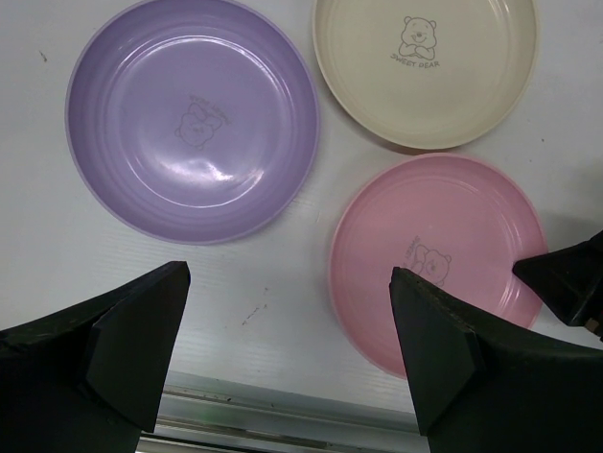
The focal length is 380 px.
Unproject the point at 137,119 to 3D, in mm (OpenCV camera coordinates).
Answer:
(-136, -89, 313)

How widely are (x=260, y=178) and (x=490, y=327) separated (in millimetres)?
260

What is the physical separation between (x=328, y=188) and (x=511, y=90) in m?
0.192

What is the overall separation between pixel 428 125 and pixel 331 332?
0.676ft

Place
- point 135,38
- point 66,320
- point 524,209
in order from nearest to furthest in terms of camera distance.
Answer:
point 66,320, point 135,38, point 524,209

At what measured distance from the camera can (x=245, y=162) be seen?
323mm

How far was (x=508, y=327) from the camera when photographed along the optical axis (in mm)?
84

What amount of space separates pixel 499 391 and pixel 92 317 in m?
0.088

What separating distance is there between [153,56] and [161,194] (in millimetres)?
114

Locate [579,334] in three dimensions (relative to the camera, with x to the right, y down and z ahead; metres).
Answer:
(0.272, 0.105, 0.362)

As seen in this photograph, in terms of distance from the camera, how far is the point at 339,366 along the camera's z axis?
0.341 meters

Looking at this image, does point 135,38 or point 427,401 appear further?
point 135,38

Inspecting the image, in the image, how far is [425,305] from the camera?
106mm

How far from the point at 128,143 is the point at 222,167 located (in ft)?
0.260

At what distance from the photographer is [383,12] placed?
332 mm

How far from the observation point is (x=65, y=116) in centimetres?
28.8

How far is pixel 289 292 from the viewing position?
1.094 feet

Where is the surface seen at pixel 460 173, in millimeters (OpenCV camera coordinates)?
(144, -48, 340)

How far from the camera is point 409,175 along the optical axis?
1.100ft

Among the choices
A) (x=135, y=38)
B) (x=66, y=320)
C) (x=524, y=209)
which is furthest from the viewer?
(x=524, y=209)

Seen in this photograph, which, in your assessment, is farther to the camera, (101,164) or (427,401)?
(101,164)

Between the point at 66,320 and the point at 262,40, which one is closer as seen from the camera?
the point at 66,320

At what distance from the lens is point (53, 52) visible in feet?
1.014
